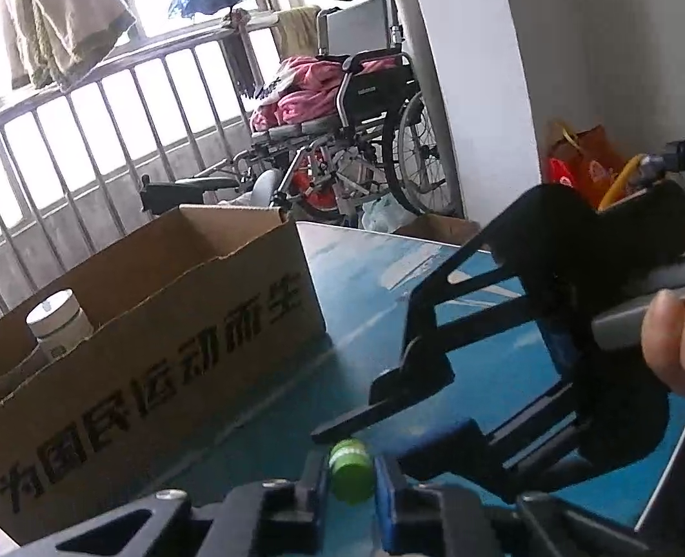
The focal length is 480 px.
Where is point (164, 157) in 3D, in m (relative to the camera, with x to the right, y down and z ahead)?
(-0.795, -0.563, 2.027)

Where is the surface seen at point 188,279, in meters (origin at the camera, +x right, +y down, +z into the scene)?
(-0.106, -0.001, 0.321)

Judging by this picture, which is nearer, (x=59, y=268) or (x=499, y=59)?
(x=499, y=59)

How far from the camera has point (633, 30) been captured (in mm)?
1232

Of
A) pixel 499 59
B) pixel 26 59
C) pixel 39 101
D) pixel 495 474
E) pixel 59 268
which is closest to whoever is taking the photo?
pixel 495 474

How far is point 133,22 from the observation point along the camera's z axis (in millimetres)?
1347

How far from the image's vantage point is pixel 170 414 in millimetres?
333

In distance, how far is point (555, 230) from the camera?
162 mm

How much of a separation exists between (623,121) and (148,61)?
1921 mm

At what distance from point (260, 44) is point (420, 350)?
2416 millimetres

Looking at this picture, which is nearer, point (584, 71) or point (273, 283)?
point (273, 283)

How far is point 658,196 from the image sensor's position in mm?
149

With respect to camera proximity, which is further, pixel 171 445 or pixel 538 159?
pixel 538 159

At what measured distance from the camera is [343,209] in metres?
1.581

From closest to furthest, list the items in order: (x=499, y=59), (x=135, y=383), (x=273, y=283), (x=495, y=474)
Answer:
(x=495, y=474)
(x=135, y=383)
(x=273, y=283)
(x=499, y=59)

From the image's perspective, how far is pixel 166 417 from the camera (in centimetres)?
33.1

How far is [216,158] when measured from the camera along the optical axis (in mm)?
2199

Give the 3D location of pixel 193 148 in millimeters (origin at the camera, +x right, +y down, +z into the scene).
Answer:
(-687, -619, 2118)

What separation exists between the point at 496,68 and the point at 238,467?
1.228m

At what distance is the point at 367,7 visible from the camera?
5.710ft

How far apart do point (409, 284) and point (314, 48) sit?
224.2 cm

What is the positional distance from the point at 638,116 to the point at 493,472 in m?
1.670

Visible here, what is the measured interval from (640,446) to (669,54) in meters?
1.617
